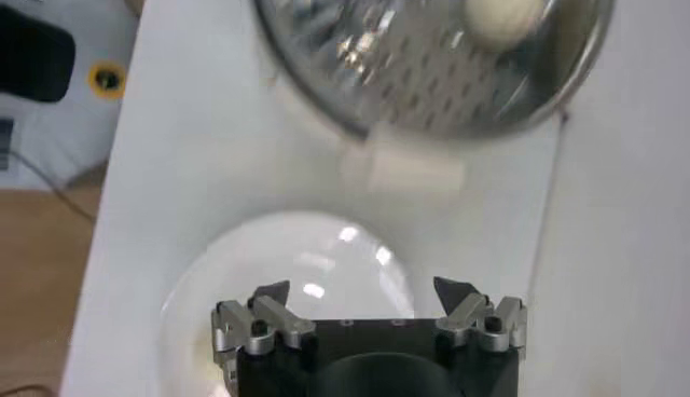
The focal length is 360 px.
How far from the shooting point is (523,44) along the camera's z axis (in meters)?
0.33

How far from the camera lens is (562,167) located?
53.7 cm

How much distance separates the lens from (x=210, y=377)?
0.42m

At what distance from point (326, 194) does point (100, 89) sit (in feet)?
2.28

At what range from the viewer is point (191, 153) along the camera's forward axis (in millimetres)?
408

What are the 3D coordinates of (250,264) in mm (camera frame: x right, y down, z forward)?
(-116, 71, 424)

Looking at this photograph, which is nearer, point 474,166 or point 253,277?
point 253,277

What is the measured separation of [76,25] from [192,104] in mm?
644

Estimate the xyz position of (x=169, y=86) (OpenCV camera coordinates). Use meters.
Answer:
(-0.202, -0.134, 0.399)

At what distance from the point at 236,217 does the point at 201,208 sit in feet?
0.14

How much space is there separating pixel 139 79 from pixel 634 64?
2.186 feet

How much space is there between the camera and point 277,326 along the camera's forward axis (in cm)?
15.6

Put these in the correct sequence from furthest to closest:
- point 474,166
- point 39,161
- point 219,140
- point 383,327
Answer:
point 39,161
point 474,166
point 219,140
point 383,327

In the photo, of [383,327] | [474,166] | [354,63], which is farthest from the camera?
[474,166]

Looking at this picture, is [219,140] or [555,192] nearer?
[219,140]

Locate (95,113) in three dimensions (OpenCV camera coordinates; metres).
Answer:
(-0.587, -0.212, 0.817)

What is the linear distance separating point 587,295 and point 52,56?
112.8 cm

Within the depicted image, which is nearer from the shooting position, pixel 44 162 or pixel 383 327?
pixel 383 327

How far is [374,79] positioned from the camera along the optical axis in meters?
0.31

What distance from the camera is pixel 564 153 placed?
537 mm

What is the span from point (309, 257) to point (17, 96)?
31.82 inches

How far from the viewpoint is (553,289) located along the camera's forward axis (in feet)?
1.71

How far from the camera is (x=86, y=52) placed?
798mm
